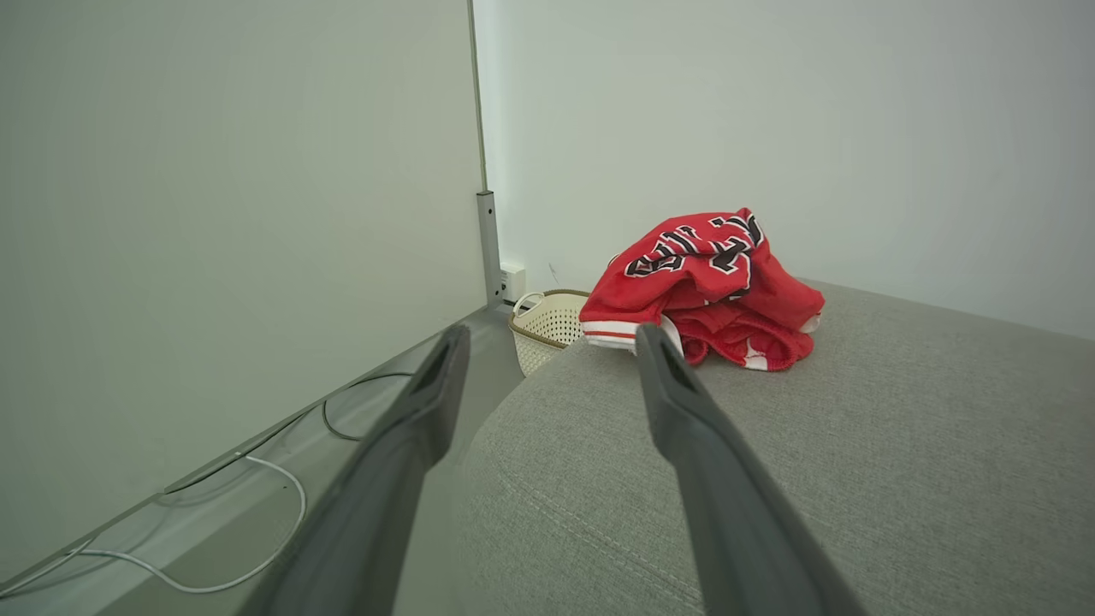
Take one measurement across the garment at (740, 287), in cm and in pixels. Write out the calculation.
Physical size ≈ 17.1 cm
Opposite edges: (602, 276), (820, 294)
Apparent size = √((820 − 602)² + (294 − 276)²) = 219 px
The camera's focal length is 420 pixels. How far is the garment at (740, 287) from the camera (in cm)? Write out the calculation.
Distance = focal length × physical size / apparent size = 420 × 17.1 / 219 = 32.8 cm
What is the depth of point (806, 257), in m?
0.646
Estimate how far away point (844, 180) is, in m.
0.588
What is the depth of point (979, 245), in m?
0.515
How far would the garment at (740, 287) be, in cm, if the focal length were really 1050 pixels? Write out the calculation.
Distance = focal length × physical size / apparent size = 1050 × 17.1 / 219 = 82.0 cm
